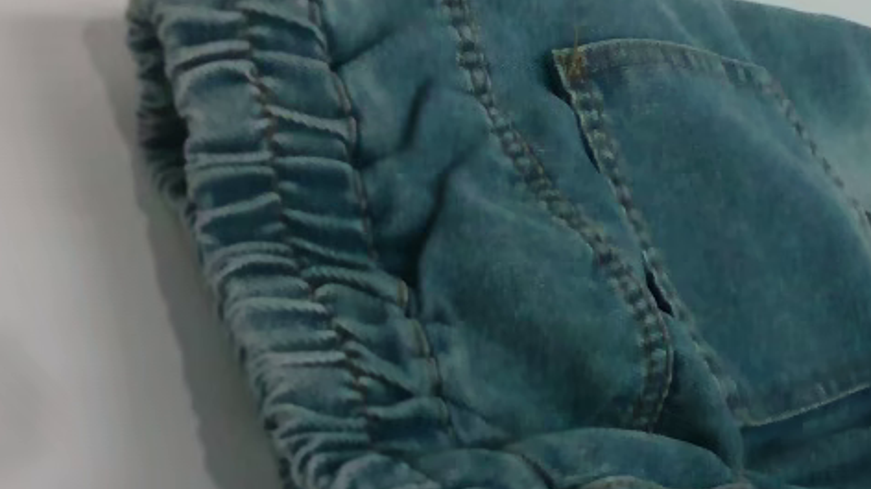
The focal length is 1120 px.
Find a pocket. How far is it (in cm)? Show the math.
Pixel: (759, 248)
Endpoints: (668, 43), (828, 400)
Size in the image = sqrt((828 - 668)^2 + (400 - 43)^2) = 391 px
Actual size: about 12.0 cm
Depth = focal length * actual size / size in the image = 1120 * 12.0 / 391 = 34.4 cm
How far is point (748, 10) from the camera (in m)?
0.40
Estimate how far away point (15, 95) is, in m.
0.23
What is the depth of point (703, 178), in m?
0.34
